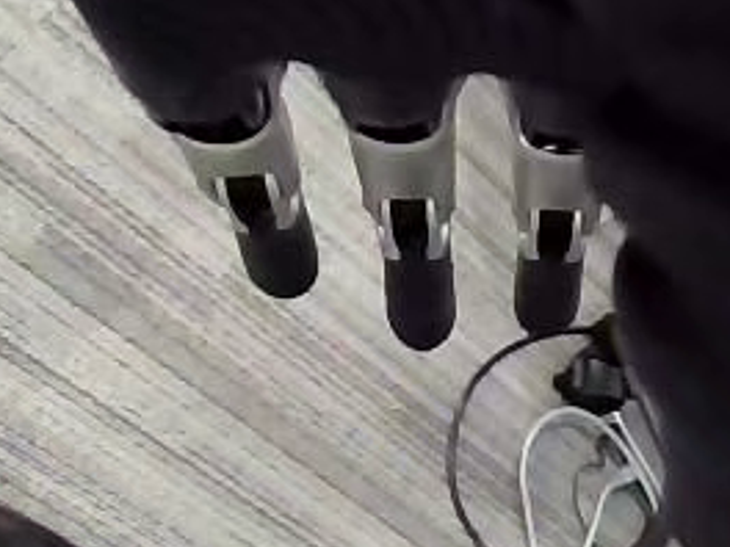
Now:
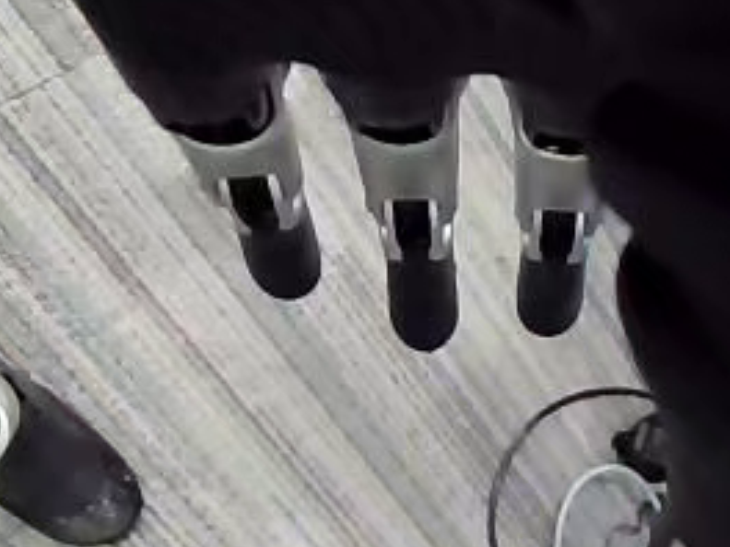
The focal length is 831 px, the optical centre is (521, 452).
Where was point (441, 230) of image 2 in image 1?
on the gripper
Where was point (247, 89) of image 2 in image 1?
on the gripper
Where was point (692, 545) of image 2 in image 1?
on the gripper
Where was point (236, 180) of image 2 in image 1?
on the gripper
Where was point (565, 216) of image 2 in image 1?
on the gripper
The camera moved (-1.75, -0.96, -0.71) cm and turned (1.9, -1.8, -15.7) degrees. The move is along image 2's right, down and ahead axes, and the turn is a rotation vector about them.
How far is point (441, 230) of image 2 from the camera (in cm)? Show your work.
Same point in image 1: it moves with the camera, so can't triangulate
Depth ≈ 15.9 cm
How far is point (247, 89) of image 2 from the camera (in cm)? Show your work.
Same point in image 1: it moves with the camera, so can't triangulate
Depth ≈ 10.5 cm
